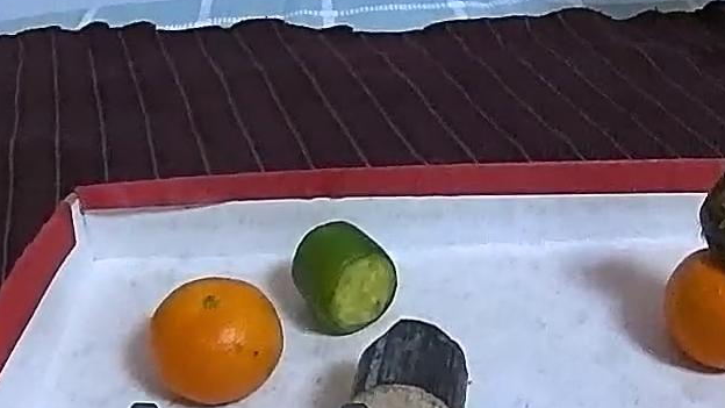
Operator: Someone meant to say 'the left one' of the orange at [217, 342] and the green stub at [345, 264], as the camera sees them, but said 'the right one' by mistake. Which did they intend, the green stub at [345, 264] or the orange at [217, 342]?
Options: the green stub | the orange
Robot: the orange
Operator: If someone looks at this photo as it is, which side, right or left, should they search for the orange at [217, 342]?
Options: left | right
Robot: left
